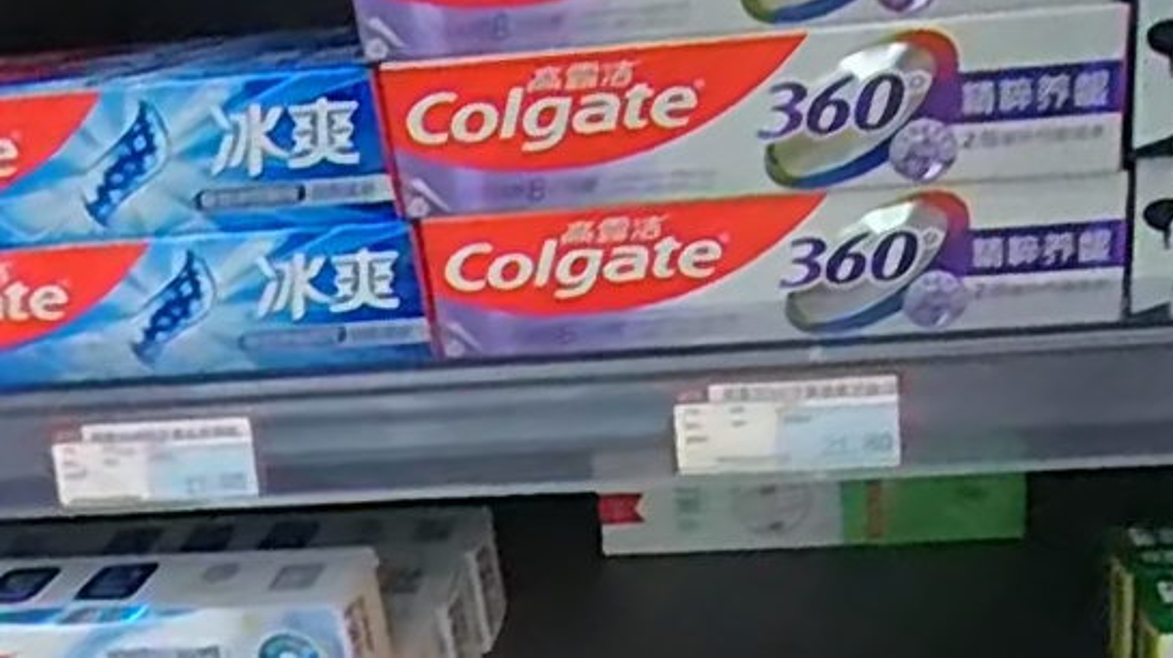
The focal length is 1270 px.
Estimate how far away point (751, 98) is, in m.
0.387
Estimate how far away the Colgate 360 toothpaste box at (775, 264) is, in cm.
43.5
